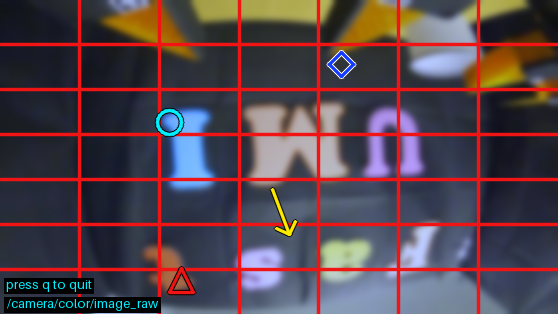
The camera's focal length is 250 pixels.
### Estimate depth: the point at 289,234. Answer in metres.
The camera is separated from the point at 289,234 by 0.715 m.

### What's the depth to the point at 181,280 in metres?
The point at 181,280 sits 0.683 m from the camera.

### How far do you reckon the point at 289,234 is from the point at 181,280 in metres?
The real-world distance between the point at 289,234 and the point at 181,280 is approximately 0.431 m.

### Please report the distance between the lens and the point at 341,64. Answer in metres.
In camera coordinates, the point at 341,64 has a depth of 0.676 m.

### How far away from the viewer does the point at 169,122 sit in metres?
As far as I can tell, the point at 169,122 is 0.633 m from the camera.

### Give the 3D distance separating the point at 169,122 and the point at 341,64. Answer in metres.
From the point at 169,122 to the point at 341,64 it is 0.554 m.

